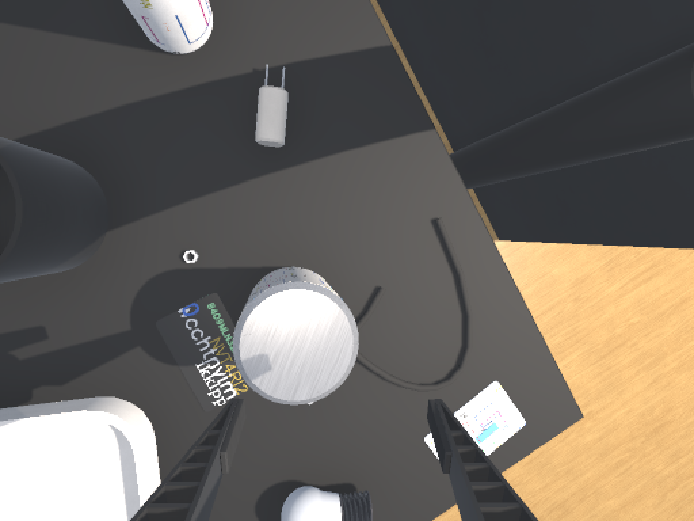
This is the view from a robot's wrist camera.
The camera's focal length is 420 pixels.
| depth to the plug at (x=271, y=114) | 317 millimetres |
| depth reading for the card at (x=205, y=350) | 342 millimetres |
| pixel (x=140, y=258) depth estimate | 331 millimetres |
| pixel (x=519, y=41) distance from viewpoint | 676 millimetres |
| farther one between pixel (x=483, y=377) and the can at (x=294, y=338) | pixel (x=483, y=377) |
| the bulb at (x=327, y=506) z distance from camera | 336 millimetres |
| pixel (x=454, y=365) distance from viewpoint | 378 millimetres |
